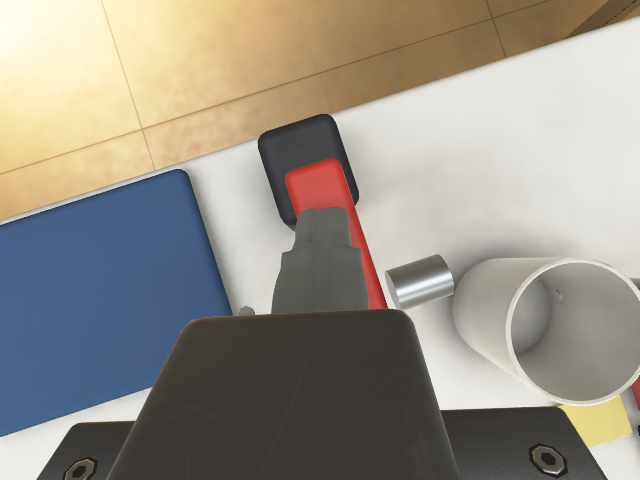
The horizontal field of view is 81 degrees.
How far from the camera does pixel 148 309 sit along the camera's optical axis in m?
0.293

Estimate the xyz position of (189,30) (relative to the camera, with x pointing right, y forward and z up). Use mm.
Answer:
(-425, 1231, 683)

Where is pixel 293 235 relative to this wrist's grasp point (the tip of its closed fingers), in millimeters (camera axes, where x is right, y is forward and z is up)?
(-24, 146, -3)

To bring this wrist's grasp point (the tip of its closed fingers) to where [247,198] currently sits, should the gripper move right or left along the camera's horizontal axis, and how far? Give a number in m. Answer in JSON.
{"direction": "left", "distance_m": 0.062}

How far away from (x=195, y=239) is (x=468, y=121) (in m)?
0.245

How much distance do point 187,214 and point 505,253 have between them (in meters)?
0.262

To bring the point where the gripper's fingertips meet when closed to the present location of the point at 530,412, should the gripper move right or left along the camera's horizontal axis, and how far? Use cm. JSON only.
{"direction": "right", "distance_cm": 3.1}

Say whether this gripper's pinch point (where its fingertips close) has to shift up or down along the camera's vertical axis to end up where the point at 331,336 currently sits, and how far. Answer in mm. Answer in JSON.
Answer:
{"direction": "down", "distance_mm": 18}

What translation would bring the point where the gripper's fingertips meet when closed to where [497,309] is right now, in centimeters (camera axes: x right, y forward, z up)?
(10.7, 6.4, -4.9)

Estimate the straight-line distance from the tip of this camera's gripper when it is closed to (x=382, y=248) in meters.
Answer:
0.155

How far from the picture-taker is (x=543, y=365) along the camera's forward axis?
10.82 inches

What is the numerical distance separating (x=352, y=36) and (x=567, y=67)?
1058mm

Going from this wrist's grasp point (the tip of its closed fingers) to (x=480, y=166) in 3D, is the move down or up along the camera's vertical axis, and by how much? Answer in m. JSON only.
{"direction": "up", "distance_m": 0.055}

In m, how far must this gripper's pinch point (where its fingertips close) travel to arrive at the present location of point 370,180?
0.159

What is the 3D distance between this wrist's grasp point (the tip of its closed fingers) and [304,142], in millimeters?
73

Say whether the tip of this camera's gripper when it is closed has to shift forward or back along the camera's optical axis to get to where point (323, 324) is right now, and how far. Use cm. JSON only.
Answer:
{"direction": "back", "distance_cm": 12.1}

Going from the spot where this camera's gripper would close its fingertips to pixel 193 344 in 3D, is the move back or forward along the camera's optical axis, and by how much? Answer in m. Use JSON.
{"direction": "back", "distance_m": 0.122}

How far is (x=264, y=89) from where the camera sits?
4.028 feet

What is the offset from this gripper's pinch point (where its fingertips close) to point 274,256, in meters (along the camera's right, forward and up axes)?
(-0.039, 0.145, -0.020)

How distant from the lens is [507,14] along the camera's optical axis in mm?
1245
